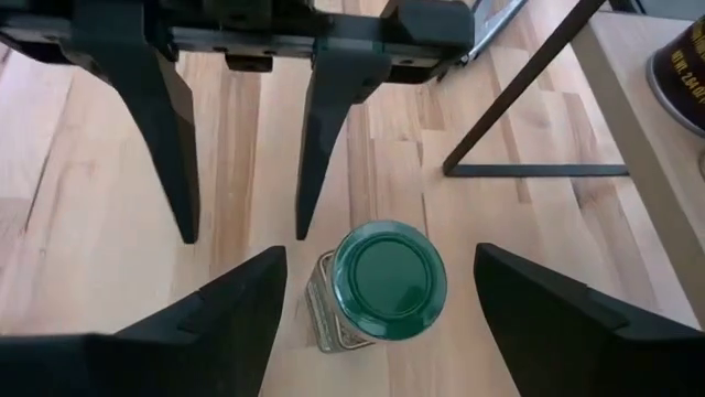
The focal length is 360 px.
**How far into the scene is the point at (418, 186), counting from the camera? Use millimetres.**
280

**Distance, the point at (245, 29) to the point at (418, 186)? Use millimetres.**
177

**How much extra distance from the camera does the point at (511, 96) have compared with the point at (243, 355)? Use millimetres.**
131

